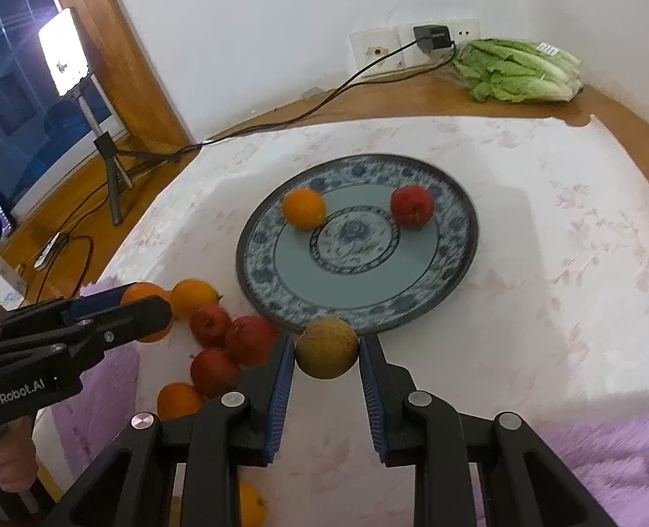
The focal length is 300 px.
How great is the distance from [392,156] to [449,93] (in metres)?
0.23

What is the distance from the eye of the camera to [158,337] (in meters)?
0.14

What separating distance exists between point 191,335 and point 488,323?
205 mm

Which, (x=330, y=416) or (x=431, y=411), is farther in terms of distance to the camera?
(x=330, y=416)

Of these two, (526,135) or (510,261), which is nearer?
(510,261)

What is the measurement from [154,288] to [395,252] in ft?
0.51

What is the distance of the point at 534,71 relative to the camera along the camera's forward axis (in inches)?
10.84

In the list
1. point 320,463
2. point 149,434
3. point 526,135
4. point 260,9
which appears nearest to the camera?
point 149,434

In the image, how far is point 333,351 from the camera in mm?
114

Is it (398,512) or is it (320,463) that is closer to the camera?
(398,512)

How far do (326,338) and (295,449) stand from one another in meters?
0.08

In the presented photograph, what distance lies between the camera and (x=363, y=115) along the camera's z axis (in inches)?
14.77

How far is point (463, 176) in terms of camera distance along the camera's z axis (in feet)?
0.77

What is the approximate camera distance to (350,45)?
1.401 feet

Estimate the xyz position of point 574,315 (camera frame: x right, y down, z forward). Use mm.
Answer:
(152, 32, 136)

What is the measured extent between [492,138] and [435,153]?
0.07m

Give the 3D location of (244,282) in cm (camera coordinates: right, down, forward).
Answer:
(-5.5, 1.3, 20.3)

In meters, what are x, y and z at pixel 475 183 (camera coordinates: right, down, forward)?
(0.127, -0.068, 0.226)

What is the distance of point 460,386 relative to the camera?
0.14 m

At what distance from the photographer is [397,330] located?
170 millimetres

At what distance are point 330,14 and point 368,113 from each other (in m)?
0.22

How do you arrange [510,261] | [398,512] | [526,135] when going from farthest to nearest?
[526,135], [510,261], [398,512]

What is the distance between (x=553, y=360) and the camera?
127 millimetres
